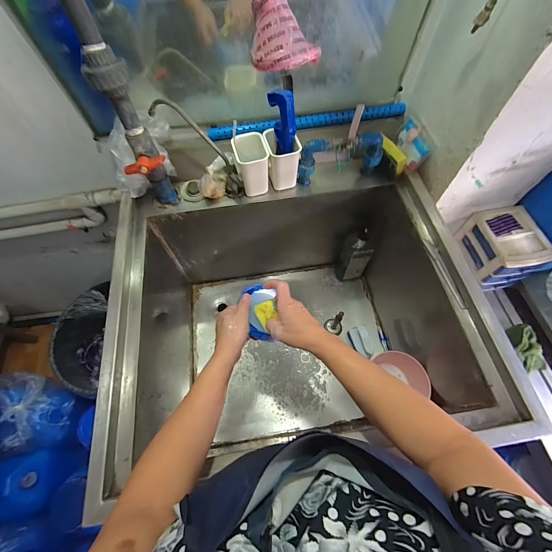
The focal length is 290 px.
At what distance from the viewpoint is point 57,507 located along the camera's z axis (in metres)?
0.809

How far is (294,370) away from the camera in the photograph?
0.908 metres

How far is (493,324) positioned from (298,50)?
21.57 inches

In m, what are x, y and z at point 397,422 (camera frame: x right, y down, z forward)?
(0.151, 0.183, 0.359)

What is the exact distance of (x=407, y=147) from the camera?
69.4cm

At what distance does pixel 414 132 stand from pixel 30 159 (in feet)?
3.331

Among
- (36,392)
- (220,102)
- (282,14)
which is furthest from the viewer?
(36,392)

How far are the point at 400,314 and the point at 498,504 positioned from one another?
2.569 ft

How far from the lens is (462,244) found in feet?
2.760

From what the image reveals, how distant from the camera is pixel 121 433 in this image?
477 mm

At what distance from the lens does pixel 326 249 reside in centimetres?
99.9

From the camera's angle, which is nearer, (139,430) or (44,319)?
(139,430)

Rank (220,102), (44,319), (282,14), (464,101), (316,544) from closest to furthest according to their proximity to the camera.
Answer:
(316,544) < (282,14) < (464,101) < (220,102) < (44,319)

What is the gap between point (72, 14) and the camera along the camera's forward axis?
16.89 inches

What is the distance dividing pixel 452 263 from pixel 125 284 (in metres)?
0.679

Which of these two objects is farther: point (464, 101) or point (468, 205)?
point (468, 205)

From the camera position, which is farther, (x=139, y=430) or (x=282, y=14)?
(x=139, y=430)

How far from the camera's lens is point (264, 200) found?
2.412 ft

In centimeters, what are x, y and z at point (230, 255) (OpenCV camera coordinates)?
(-16.6, -7.4, 103.5)

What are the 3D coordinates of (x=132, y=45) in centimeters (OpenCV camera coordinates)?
(-29.3, -47.0, 58.0)

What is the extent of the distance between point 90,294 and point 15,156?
1.498ft

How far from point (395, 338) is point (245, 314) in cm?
68.8

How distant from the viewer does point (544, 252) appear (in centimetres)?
71.8
